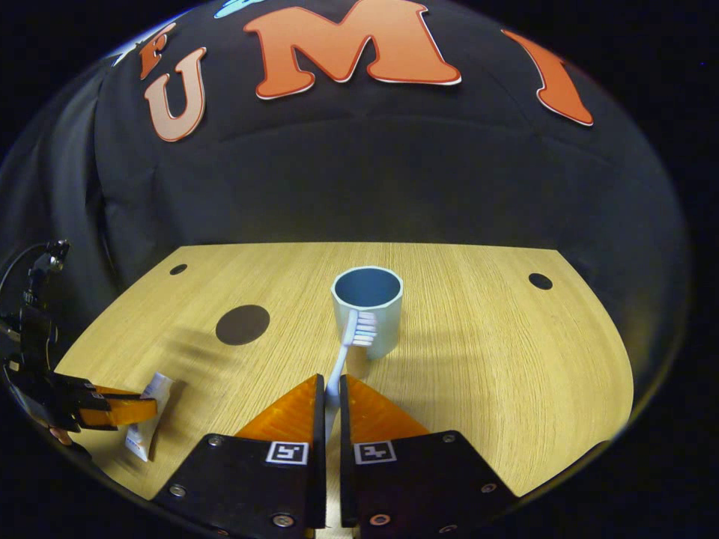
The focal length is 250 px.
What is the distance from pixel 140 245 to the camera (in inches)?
19.36

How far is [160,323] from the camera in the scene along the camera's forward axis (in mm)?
333

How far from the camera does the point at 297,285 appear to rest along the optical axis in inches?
16.99

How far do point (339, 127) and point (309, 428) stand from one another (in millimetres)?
464

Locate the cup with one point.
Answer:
(368, 309)

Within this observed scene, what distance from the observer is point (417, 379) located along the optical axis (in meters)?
0.25

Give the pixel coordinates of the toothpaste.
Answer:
[139, 439]

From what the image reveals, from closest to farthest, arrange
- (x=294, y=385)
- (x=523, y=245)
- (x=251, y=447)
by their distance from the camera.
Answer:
(x=251, y=447)
(x=294, y=385)
(x=523, y=245)

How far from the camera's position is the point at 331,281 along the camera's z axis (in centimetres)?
43.5

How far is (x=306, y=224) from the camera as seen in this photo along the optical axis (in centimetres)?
53.4

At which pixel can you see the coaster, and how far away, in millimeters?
(243, 325), 340 millimeters

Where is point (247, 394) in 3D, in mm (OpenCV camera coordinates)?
(-131, 173, 232)

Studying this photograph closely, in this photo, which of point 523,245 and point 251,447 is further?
point 523,245

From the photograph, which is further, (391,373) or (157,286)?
(157,286)

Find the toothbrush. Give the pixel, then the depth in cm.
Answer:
(350,337), 12.3 cm

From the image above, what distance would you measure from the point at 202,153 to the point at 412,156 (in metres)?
0.47

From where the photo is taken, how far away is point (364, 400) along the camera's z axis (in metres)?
0.11

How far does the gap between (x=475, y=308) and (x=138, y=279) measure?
88.2 cm

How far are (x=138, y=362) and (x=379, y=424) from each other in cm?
42.1

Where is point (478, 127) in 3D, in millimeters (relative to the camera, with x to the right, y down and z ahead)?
(221, -280, 313)

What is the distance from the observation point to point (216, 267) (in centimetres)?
51.2
